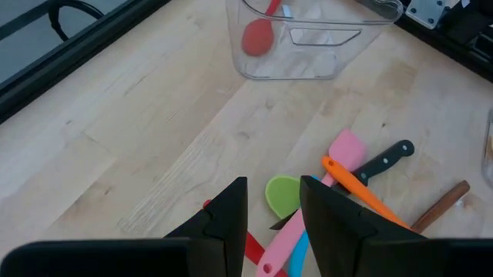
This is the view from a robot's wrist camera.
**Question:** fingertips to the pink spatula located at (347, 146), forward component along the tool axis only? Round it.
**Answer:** around 18 cm

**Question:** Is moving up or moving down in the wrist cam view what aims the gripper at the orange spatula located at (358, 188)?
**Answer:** down

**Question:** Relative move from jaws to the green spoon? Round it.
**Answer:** 2 cm to the right; 8 cm down; 12 cm forward

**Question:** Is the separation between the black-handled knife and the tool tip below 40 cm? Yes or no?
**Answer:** yes

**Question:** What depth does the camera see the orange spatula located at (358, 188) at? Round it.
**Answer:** around 25 cm

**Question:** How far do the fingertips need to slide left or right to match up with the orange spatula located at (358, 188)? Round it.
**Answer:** 10 cm to the right

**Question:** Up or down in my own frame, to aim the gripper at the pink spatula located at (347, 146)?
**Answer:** down

